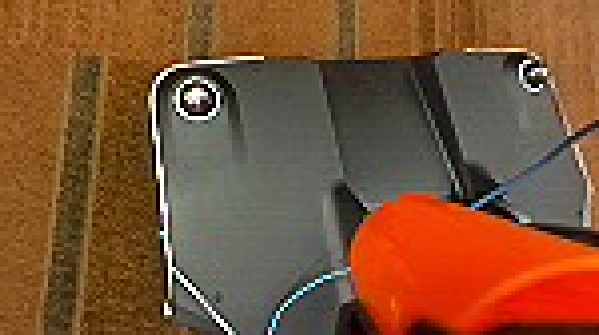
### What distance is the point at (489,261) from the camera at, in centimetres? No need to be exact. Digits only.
10

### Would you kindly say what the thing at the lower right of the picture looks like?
It looks like a smooth, rounded orange object, partly cut off by the edge of the photo.

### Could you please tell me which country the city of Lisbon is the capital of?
Lisbon is the capital of Portugal.

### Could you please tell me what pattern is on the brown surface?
Darker stripes

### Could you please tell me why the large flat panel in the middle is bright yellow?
It's actually dark grey, not yellow.

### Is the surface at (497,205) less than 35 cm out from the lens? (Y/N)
N

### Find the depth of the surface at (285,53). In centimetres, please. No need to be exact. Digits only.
78

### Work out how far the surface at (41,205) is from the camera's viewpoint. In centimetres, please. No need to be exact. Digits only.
63

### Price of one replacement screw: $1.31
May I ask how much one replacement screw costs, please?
$1.31

